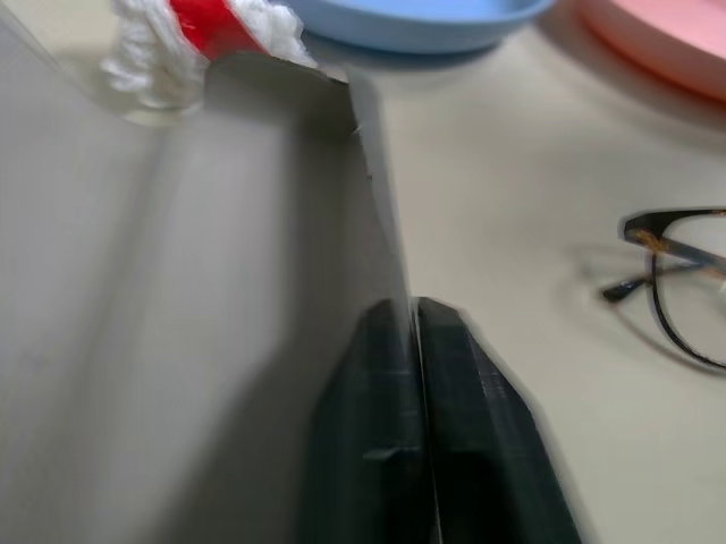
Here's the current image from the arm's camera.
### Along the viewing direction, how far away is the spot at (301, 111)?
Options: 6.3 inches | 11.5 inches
6.3 inches

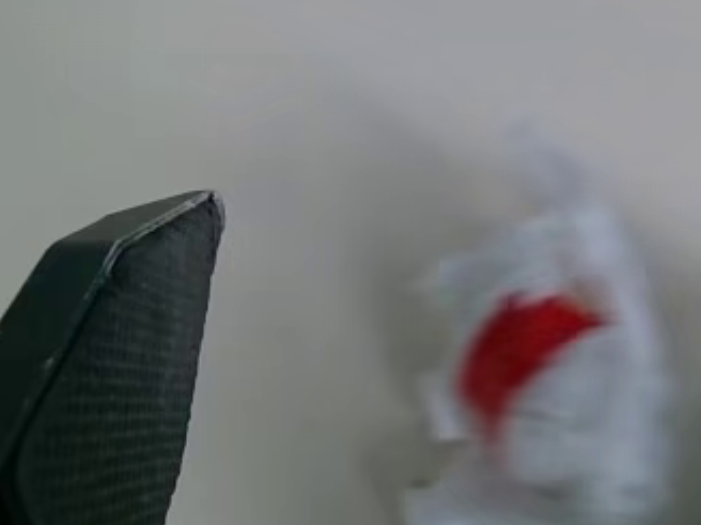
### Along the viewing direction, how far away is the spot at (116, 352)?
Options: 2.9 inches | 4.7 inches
2.9 inches

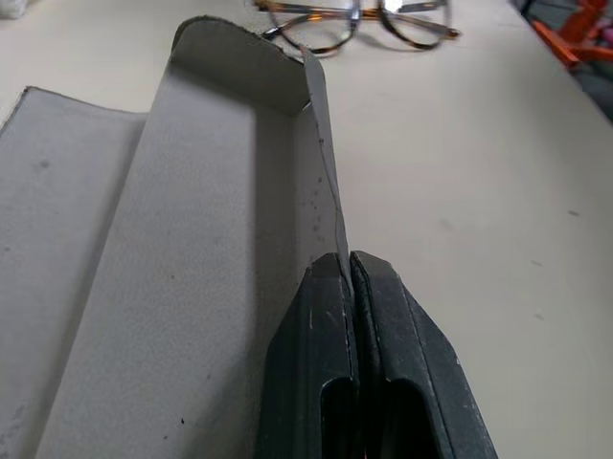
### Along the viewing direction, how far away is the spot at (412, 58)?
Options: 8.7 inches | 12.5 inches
8.7 inches

